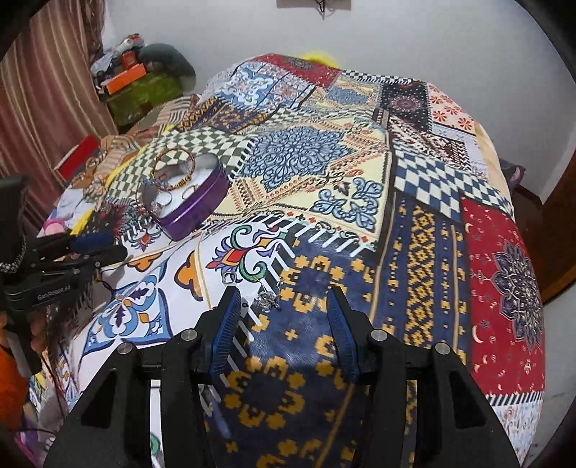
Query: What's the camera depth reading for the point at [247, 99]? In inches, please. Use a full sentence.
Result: The camera is separated from the point at [247, 99] by 16.9 inches.
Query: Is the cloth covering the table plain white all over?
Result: No, it's heavily patterned.
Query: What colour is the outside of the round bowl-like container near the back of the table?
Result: The outside of the container is purple.
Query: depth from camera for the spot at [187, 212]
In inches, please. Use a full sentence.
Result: The estimated depth of the spot at [187, 212] from the camera is 7.8 inches.
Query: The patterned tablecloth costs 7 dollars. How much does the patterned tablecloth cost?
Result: The patterned tablecloth costs 7 dollars.
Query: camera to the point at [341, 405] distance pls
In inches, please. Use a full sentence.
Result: From the viewpoint of this photo, the point at [341, 405] is 3.3 inches away.
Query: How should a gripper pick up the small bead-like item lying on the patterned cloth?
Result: Pinch gently, without snagging the cloth.
